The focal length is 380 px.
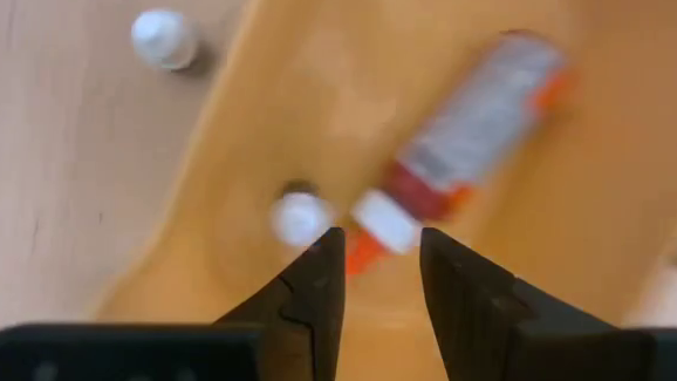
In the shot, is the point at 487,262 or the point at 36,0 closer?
the point at 487,262

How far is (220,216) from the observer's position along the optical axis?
0.528ft

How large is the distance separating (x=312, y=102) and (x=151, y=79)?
6.5 centimetres

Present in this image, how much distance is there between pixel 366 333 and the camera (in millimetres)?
176

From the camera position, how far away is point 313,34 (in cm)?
15.2

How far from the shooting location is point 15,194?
0.504 ft

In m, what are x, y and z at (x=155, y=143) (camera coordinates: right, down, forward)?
(-0.076, -0.020, 0.158)

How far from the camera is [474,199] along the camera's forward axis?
180 mm

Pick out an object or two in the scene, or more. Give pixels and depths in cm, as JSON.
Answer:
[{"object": "orange bottle", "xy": [463, 138], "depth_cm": 14.3}]

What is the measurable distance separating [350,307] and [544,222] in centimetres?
9.3

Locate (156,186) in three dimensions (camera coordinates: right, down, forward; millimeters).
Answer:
(-77, -2, 161)

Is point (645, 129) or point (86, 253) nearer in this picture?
point (645, 129)

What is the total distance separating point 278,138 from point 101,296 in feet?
0.34

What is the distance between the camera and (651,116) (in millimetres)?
136

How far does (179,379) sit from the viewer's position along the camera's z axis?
38 millimetres

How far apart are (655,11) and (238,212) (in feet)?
0.58

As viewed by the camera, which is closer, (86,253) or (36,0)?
(36,0)

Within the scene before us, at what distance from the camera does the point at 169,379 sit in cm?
3.8
